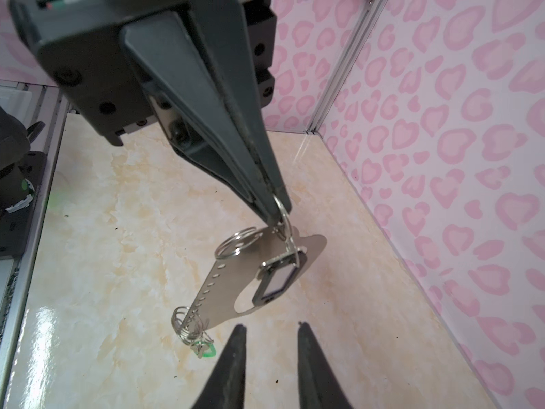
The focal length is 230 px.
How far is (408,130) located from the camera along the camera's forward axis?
0.586 m

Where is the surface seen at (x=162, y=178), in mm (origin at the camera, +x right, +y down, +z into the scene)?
(-234, -51, 487)

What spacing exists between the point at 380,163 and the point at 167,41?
67.8cm

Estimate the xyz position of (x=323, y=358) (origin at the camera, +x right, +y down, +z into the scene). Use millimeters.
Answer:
(16, 46, 74)

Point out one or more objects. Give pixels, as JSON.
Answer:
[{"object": "green-tagged key", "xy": [206, 350]}, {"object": "black-tagged key", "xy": [277, 279]}, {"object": "keyring", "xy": [229, 283]}]

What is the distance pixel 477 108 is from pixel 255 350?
23.61 inches

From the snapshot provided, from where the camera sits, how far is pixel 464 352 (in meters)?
0.493

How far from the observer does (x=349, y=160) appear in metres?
0.753

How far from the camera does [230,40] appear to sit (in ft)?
0.279

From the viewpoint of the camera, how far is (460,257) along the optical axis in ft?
1.642

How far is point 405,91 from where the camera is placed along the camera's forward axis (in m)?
0.588

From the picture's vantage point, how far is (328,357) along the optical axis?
38.2 cm

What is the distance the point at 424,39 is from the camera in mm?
543

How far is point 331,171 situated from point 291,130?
250 mm

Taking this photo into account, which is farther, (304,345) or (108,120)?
(108,120)

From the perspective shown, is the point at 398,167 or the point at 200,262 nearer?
the point at 200,262

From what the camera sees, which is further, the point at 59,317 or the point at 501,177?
the point at 501,177

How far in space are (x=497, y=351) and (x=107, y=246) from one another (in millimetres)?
748
